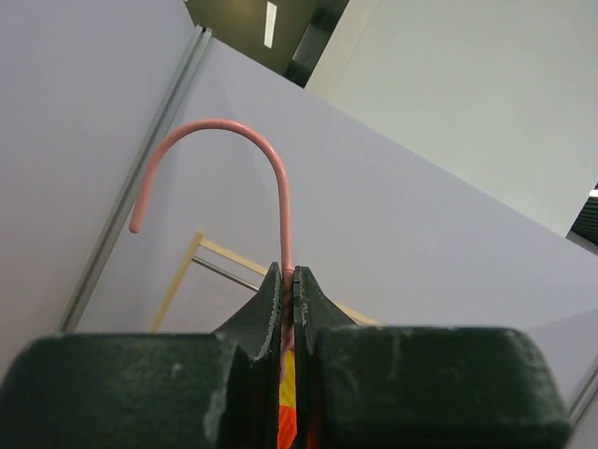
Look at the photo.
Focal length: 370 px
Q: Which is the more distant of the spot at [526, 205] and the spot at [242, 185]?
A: the spot at [526, 205]
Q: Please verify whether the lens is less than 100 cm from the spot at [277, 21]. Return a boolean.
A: false
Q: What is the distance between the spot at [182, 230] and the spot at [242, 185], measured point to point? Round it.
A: 16 cm
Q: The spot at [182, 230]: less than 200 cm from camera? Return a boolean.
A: true
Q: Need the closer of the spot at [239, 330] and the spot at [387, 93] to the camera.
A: the spot at [239, 330]
